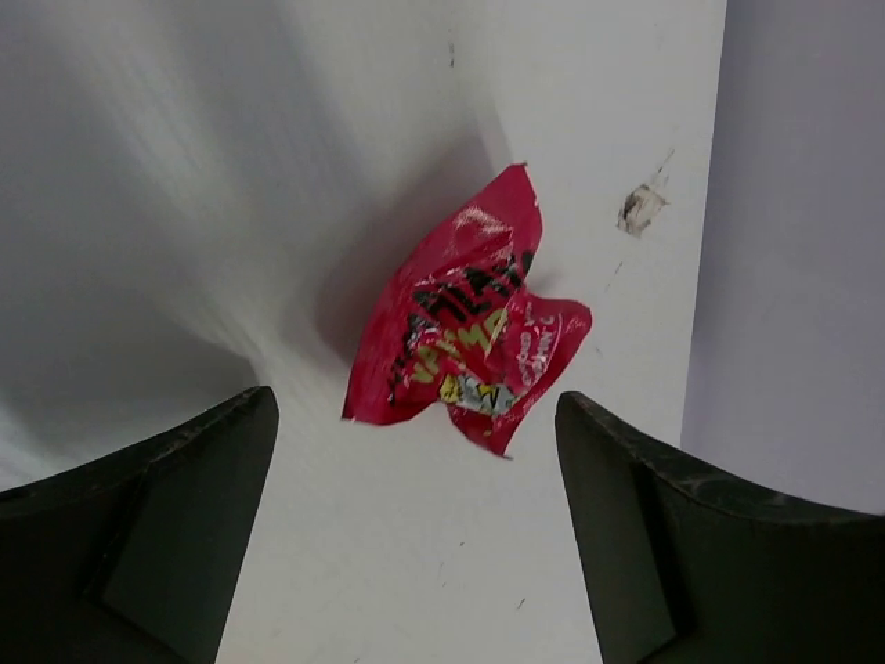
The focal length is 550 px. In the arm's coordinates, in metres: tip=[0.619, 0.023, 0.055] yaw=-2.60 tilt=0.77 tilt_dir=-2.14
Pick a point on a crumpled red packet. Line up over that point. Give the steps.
Crumpled red packet: at (463, 325)
Going straight down, the gripper lands at: (384, 377)
Gap right in the picture ≈ 0.027 m
Gap up in the picture ≈ 0.008 m
Picture right, in the arm's axes = (cos(yaw), sin(yaw)) = (cos(-2.60), sin(-2.60)) = (-0.857, -0.516)
Picture up, in the arm's axes = (-sin(yaw), cos(yaw)) = (0.516, -0.857)
Move = gap right × picture right + gap up × picture up = 0.027 × (-0.857, -0.516) + 0.008 × (0.516, -0.857) = (-0.019, -0.021) m
New position = tip + move = (0.619, 0.023) + (-0.019, -0.021) = (0.600, 0.002) m
Distance to move = √((-0.019)² + (-0.021)²) = 0.028 m
Lined up before the move (within 0.02 m)? 0.028 ≥ 0.02, so no
